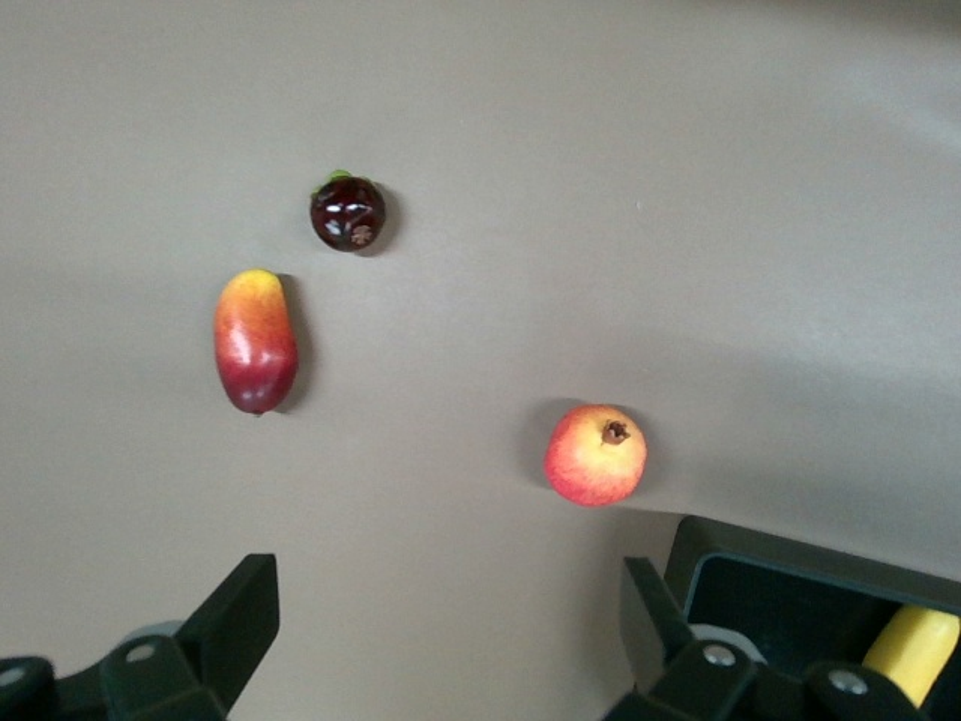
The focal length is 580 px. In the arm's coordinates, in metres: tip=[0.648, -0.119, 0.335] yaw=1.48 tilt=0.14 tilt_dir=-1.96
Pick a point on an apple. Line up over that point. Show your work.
Apple: at (595, 457)
Where the gripper would land: (526, 419)
Error right in the image: about 0.054 m
Error up in the image: about -0.018 m
Image right, in the arm's axes = (cos(yaw), sin(yaw)) = (cos(1.48), sin(1.48)) = (0.091, 0.996)
Image up, in the arm's axes = (-sin(yaw), cos(yaw)) = (-0.996, 0.091)
Move = error right * image right + error up * image up = 0.054 * (0.091, 0.996) + (-0.018) * (-0.996, 0.091) = (0.023, 0.052) m
Goal = tip + move = (0.648, -0.119) + (0.023, 0.052) = (0.671, -0.067) m
Length of the move = sqrt(0.023^2 + 0.052^2) = 0.057 m
Lined up before the move (within 0.02 m)? 0.057 >= 0.02, so no
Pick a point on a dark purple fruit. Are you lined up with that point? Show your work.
Dark purple fruit: at (349, 211)
Where the gripper would land: (526, 419)
Error right in the image: about -0.132 m
Error up in the image: about 0.172 m
Image right, in the arm's axes = (cos(yaw), sin(yaw)) = (cos(1.48), sin(1.48)) = (0.091, 0.996)
Image up, in the arm's axes = (-sin(yaw), cos(yaw)) = (-0.996, 0.091)
Move = error right * image right + error up * image up = -0.132 * (0.091, 0.996) + 0.172 * (-0.996, 0.091) = (-0.183, -0.116) m
Goal = tip + move = (0.648, -0.119) + (-0.183, -0.116) = (0.465, -0.235) m
Length of the move = sqrt((-0.183)^2 + (-0.116)^2) = 0.217 m
Lined up (within 0.02 m)? 0.217 >= 0.02, so no
